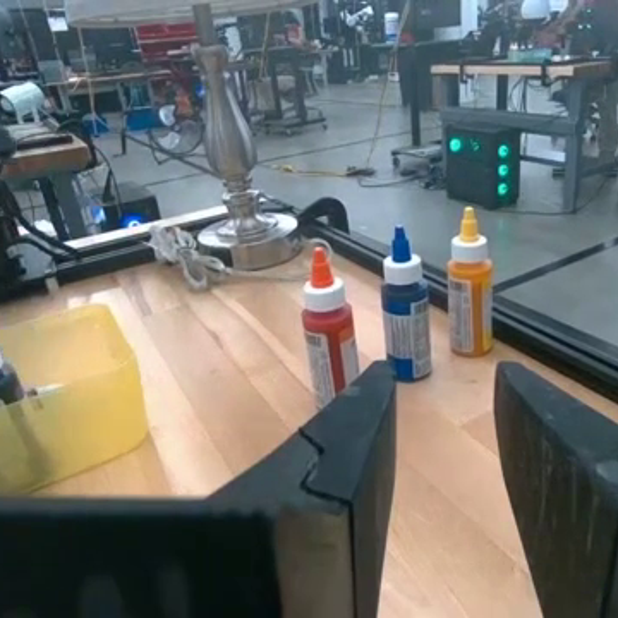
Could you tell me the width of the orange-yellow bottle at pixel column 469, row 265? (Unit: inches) Looks like 1.3 in.
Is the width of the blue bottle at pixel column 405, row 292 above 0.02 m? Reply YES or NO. YES
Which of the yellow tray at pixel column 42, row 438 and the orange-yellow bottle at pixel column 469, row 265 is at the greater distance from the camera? The orange-yellow bottle lies farther out.
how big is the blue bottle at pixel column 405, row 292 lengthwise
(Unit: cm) My estimate is 11.9 cm.
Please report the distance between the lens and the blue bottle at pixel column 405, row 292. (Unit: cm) The depth is 39.9 cm.
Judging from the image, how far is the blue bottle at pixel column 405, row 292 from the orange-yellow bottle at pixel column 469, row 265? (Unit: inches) The distance is about 2.4 in.
